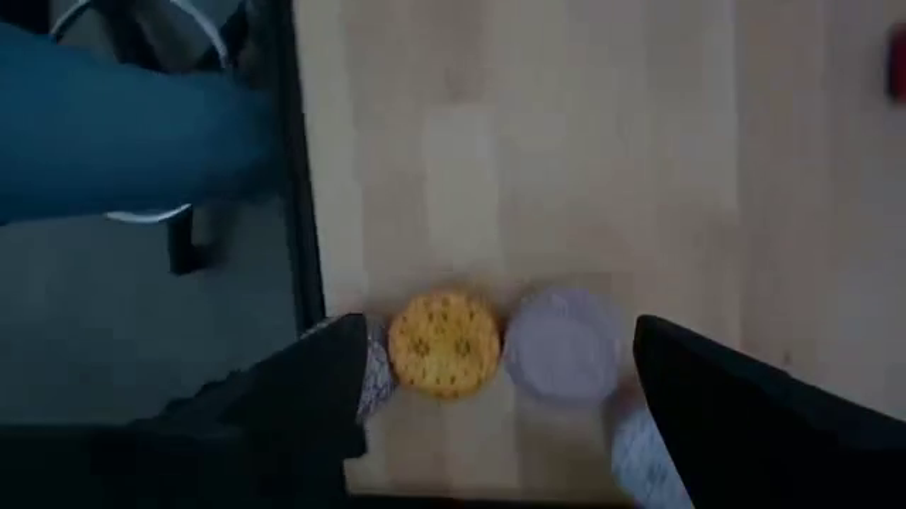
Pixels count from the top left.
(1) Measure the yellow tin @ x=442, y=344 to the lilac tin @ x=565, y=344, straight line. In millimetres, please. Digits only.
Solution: 64
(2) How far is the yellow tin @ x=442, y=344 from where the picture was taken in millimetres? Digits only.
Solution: 246
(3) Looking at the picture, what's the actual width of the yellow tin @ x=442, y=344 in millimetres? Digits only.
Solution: 61
